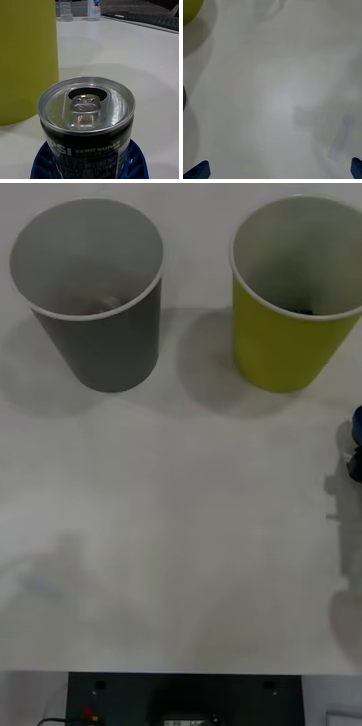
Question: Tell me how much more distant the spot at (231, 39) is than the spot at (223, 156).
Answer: 4.6 inches

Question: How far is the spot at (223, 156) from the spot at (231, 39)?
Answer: 10.7 inches

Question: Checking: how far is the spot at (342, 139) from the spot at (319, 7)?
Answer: 11.8 inches

